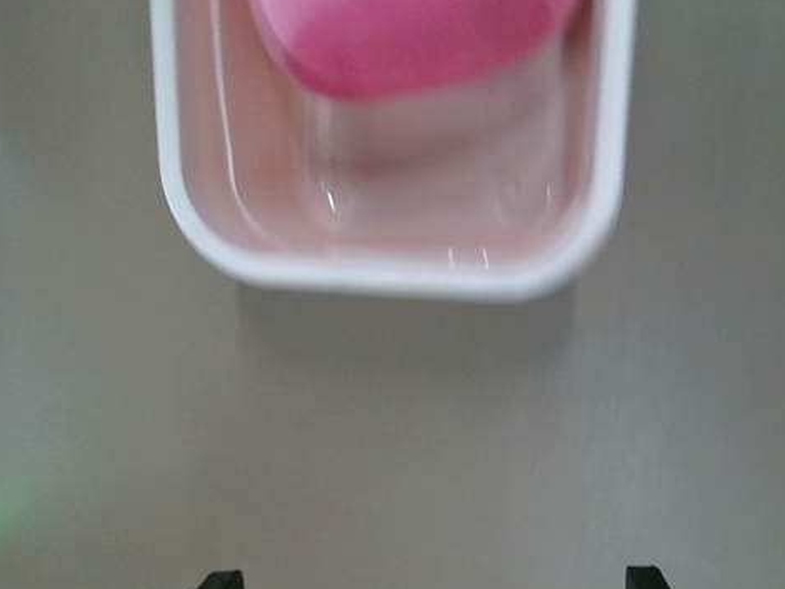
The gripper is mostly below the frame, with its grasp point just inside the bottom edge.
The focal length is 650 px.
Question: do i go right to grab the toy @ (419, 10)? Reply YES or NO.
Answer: NO.

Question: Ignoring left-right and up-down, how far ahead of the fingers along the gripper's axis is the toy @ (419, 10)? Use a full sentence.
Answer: The axial distance from the jaws to the toy @ (419, 10) is 192 millimetres.

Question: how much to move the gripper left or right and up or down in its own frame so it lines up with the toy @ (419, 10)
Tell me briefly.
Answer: The gripper should go 18 millimetres left and 211 millimetres up.

